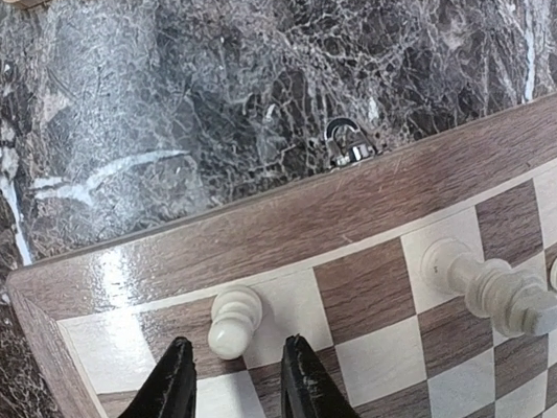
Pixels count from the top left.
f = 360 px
[INFO] move to the white pawn at pixel (235, 322) in tool frame: Left 0.1 centimeters, up 1.4 centimeters and forward 0.0 centimeters
